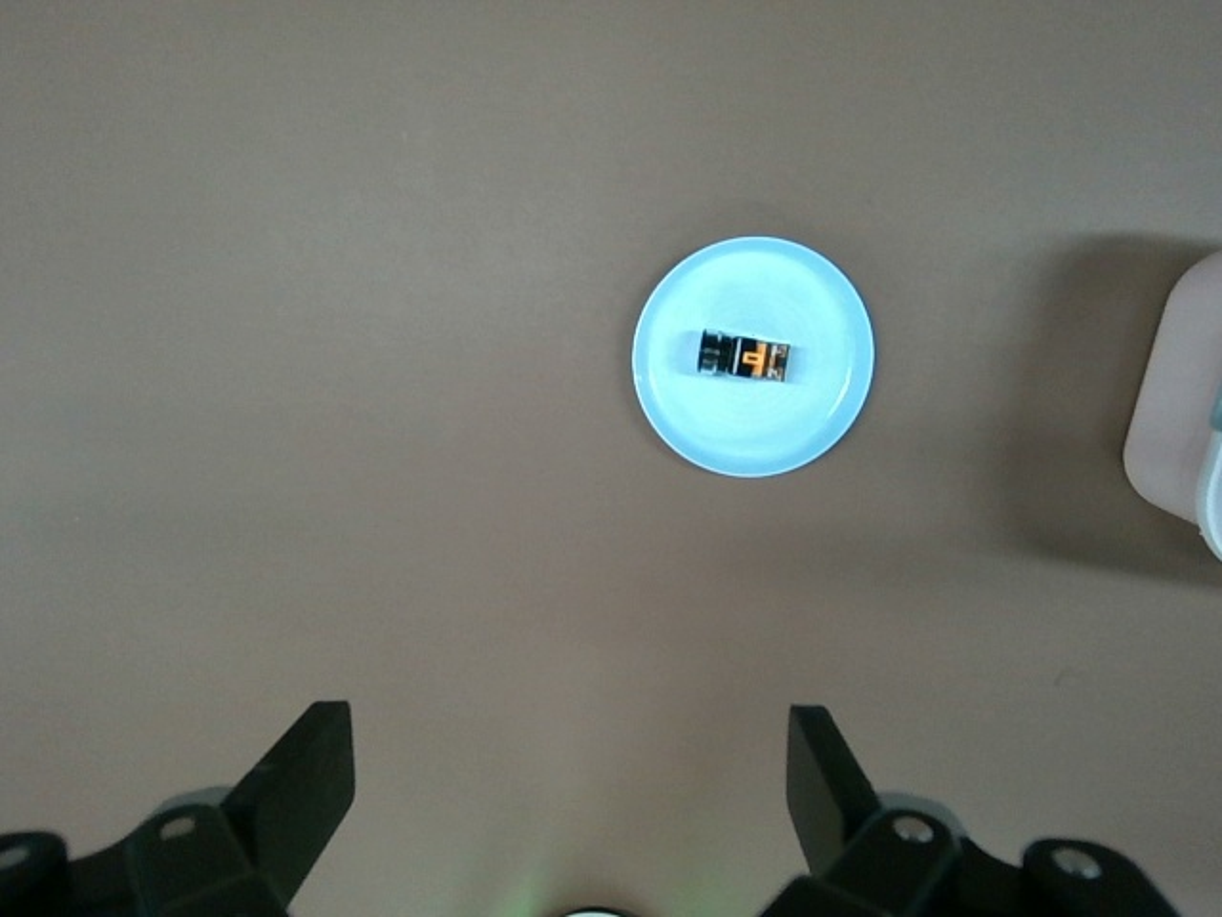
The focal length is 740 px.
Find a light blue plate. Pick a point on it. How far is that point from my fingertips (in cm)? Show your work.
Where the fingertips would meet: at (570, 746), depth ≈ 16.4 cm
Light blue plate: at (760, 287), depth ≈ 57.4 cm
Ahead = object depth - fingertip depth = 57.4 - 16.4 = 41.0 cm
Right of the fingertips ≈ 12.2 cm
Down from the fingertips ≈ -20.1 cm
Total distance = √(ahead² + right² + down²) = √(41.0² + 12.2² + (-20.1)²) = 47.3 cm
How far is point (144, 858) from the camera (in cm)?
10.0
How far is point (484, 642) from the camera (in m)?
0.66
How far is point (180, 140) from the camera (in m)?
0.60
